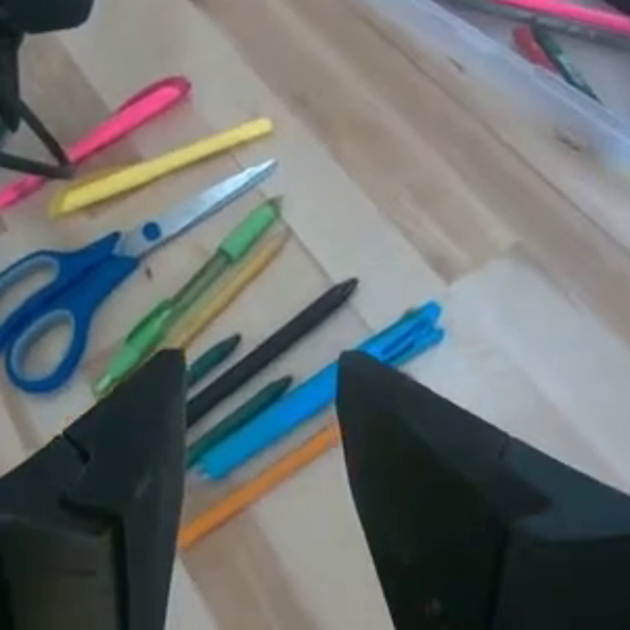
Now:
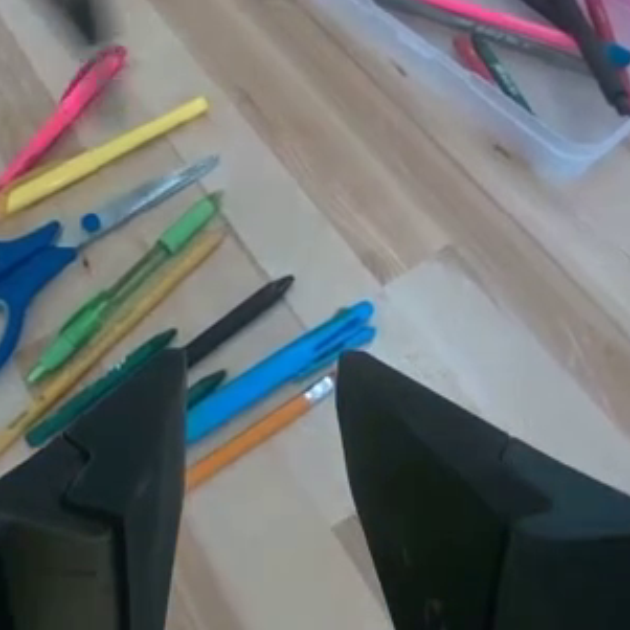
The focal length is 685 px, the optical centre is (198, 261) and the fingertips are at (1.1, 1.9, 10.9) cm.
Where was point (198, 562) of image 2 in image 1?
[271, 565]
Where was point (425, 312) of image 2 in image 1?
[494, 312]
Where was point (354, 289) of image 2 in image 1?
[421, 290]
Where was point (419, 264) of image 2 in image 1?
[487, 263]
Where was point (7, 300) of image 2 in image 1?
[72, 310]
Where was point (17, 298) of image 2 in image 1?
[82, 308]
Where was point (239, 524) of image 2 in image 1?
[314, 527]
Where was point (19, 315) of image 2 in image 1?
[85, 324]
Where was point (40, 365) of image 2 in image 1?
[108, 373]
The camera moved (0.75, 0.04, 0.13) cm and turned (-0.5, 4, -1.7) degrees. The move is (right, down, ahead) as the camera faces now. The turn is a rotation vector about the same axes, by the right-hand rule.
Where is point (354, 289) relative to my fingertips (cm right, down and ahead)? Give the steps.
Match in image 1: (421, 290)
Lens distortion: small
With the camera's turn undone = (421, 290) rotated by (0.5, -4, 1.7) degrees = (368, 289)
Disparity in x = 368 - 354 = 14 px
Pixels from centre = 368 - 198 = 170 px
Depth = (focal length · move right - pixels from centre · move ahead) / disparity = (685 · 0.75 - 170 · 0.13) / 14 = (513.75 - 22.1) / 14 = 491.65 / 14 = 35.1 cm
Right of the camera = (x - centre x) · depth / focal length = (354 - 198) · 35.1 / 685 = 8.0 cm
Down from the camera = (y - centre y) · depth / focal length = (289 - 261) · 35.1 / 685 = 1.4 cm
From the fingertips = (right, down, depth) - fingertips = (8.0, 1.4, 35.1) - (1.1, 1.9, 10.9) = (6.9, -0.5, 24.2) cm
Between the fingers? no
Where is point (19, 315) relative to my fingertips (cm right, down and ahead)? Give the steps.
Match in image 1: (85, 324)
Lens distortion: small
With the camera's turn undone = (85, 324) rotated by (0.5, -4, 1.7) degrees = (34, 315)
Disparity in x = 34 - 19 = 15 px
Pixels from centre = 34 - 198 = -164 px
Depth = (focal length · move right - pixels from centre · move ahead) / disparity = (685 · 0.75 - (-164) · 0.13) / 15 = (513.75 - (-21.32)) / 15 = 535.07 / 15 = 35.7 cm
Right of the camera = (x - centre x) · depth / focal length = (19 - 198) · 35.7 / 685 = -9.3 cm
Down from the camera = (y - centre y) · depth / focal length = (315 - 261) · 35.7 / 685 = 2.8 cm
From the fingertips = (right, down, depth) - fingertips = (-9.3, 2.8, 35.7) - (1.1, 1.9, 10.9) = (-10.4, 0.9, 24.8) cm
Between the fingers? no
